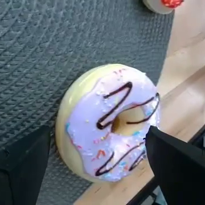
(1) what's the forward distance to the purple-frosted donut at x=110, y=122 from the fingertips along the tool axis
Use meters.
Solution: 0.008
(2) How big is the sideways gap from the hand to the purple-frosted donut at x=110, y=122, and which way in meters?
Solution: right 0.007
